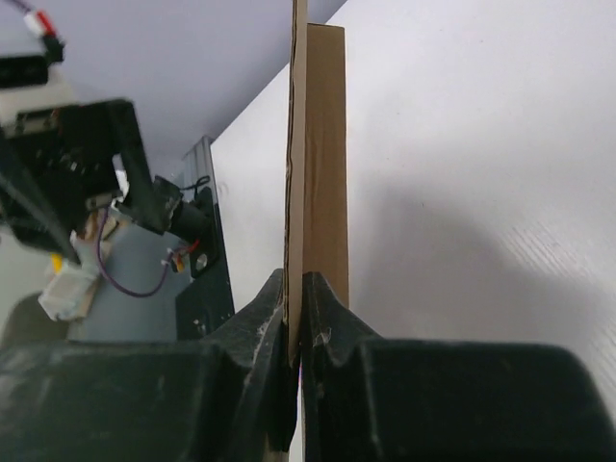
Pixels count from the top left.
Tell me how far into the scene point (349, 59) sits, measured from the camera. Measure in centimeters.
Roughly 62.7 centimeters from the viewpoint.
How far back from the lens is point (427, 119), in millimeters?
About 456 millimeters.
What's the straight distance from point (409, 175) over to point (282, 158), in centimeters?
approx 25.7 centimeters
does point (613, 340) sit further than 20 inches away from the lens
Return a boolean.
false
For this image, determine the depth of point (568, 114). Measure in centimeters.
Maybe 34.4 centimeters.
